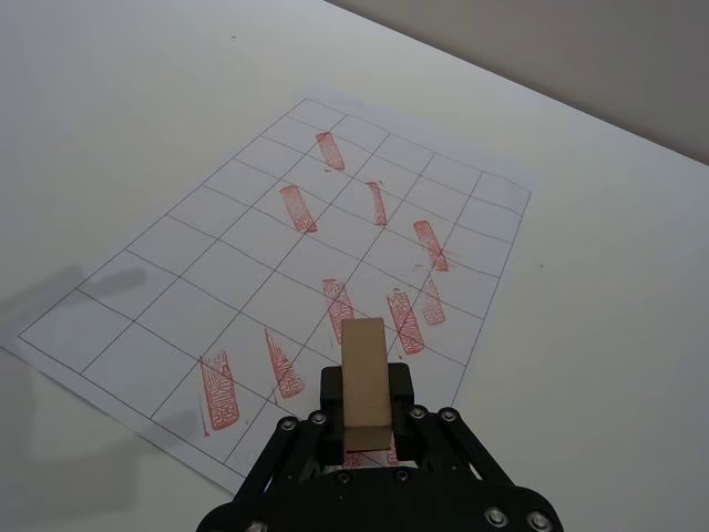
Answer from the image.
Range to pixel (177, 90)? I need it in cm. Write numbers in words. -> Thirty-four centimetres.
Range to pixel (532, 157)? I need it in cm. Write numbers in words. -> Thirty-four centimetres.
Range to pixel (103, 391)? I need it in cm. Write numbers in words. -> Twenty centimetres.
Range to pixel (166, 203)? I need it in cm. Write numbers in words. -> Twenty-seven centimetres.
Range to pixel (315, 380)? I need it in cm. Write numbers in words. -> Twenty-one centimetres.
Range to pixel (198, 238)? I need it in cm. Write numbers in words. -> Twenty-six centimetres.
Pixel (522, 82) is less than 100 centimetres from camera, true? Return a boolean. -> True
